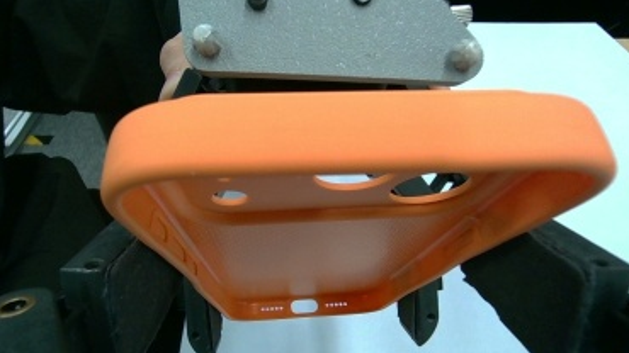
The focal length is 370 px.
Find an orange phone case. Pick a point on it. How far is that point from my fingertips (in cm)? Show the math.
Where the fingertips would meet: at (320, 211), depth: about 11.2 cm
Orange phone case: at (315, 245), depth: about 8.6 cm
Ahead = object depth - fingertip depth = 8.6 - 11.2 = -2.6 cm
Right of the fingertips: about -0.3 cm
Down from the fingertips: about 0.6 cm
Straight-line distance = sqrt(ahead^2 + right^2 + down^2) = sqrt((-2.6)^2 + (-0.3)^2 + 0.6^2) = 2.7 cm
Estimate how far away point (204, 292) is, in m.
0.099
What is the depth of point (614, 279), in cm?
6.1
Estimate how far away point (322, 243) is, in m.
0.085
